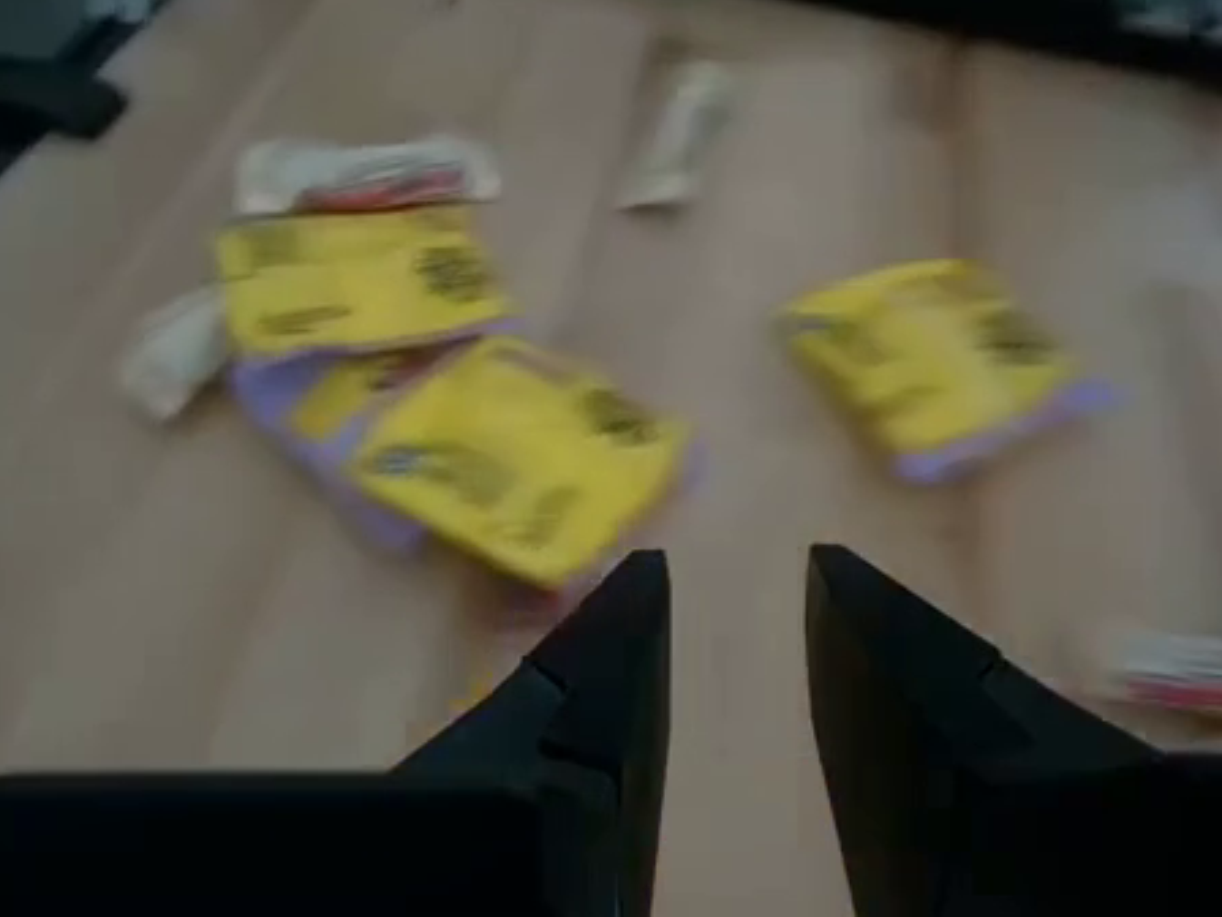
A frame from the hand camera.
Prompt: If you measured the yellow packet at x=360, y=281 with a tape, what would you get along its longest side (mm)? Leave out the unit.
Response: 77

